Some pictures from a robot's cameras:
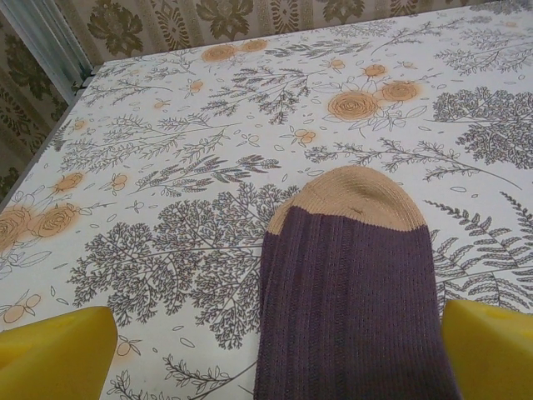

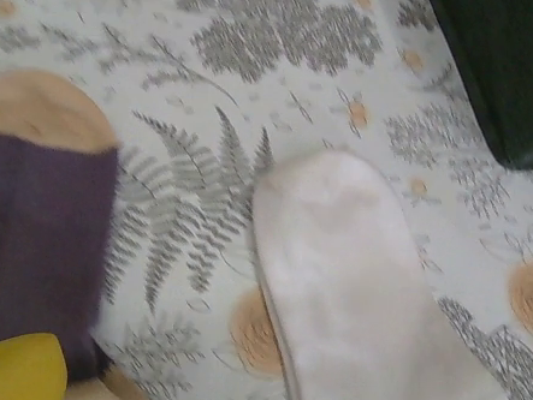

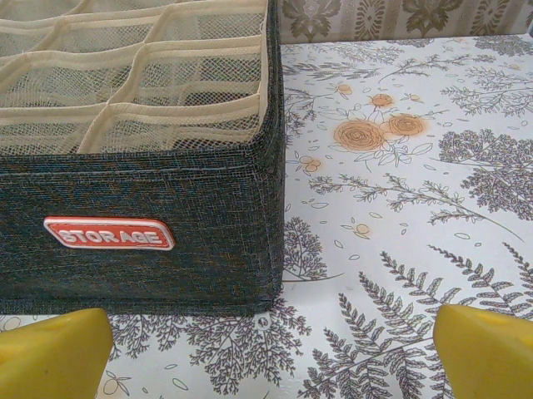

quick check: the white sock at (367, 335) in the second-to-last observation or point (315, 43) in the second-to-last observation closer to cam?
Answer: white sock at (367, 335) in the second-to-last observation
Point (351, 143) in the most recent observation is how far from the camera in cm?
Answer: 25.9
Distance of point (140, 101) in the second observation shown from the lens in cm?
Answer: 24.9
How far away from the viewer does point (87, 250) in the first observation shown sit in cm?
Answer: 20.7
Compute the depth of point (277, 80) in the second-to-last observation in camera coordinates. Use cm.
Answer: 27.1
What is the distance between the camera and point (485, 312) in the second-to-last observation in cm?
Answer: 23.7
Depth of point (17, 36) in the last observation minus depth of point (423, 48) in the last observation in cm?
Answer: -12.6
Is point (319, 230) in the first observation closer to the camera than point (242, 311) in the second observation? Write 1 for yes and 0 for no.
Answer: 1
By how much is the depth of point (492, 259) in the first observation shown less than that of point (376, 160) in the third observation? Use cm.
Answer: 8.3
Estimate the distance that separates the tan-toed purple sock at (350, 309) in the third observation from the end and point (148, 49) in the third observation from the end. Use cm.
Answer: 41.7
